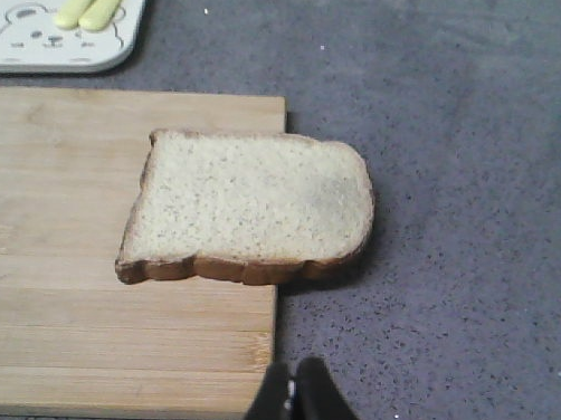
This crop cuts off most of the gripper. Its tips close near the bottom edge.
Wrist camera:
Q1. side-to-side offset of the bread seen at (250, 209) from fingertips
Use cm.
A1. left by 3

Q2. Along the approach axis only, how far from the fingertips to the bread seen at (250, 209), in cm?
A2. 20

